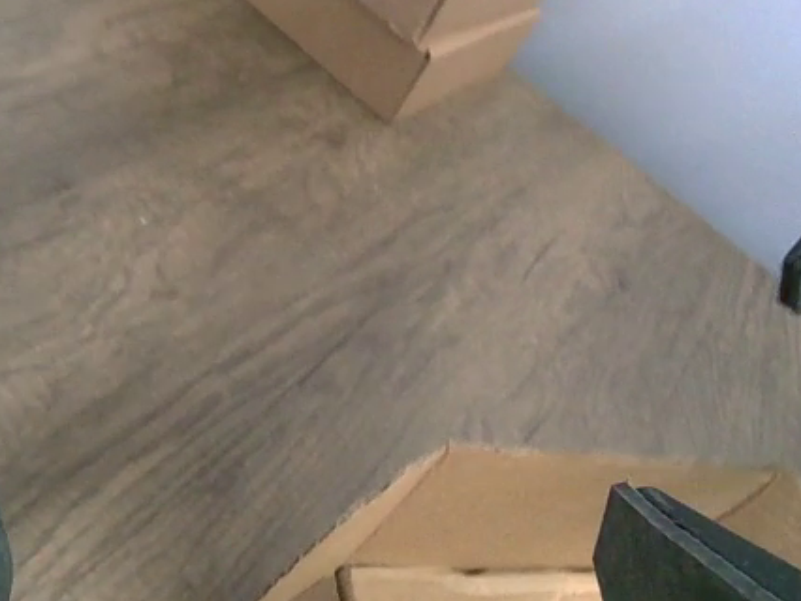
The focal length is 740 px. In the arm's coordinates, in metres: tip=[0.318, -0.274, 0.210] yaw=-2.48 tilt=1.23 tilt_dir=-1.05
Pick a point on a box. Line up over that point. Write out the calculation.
Box: at (536, 592)
Where the gripper would land: below the image
Error right in the image ≈ 0.108 m
Error up in the image ≈ 0.038 m
Image right, in the arm's axes = (cos(yaw), sin(yaw)) = (cos(-2.48), sin(-2.48)) = (-0.789, -0.614)
Image up, in the arm's axes = (-sin(yaw), cos(yaw)) = (0.614, -0.789)
Move = error right × image right + error up × image up = 0.108 × (-0.789, -0.614) + 0.038 × (0.614, -0.789) = (-0.062, -0.096) m
Target = tip + move = (0.318, -0.274) + (-0.062, -0.096) = (0.256, -0.370) m
Distance to move = √((-0.062)² + (-0.096)²) = 0.114 m
Lined up before the move (within 0.02 m)? 0.114 ≥ 0.02, so no
